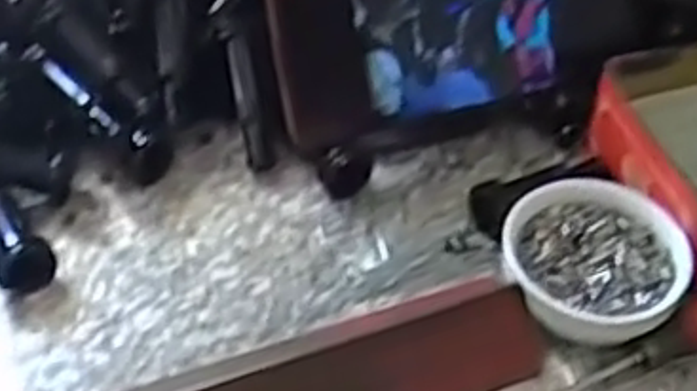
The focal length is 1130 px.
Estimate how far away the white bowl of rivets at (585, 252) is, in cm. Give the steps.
Opposite edges: (501, 260), (695, 260)
True span ≈ 7.7 cm
Apparent span = 695 − 501 = 194 px
Depth = focal length × true span ÷ apparent span = 1130 × 7.7 ÷ 194 = 44.9 cm
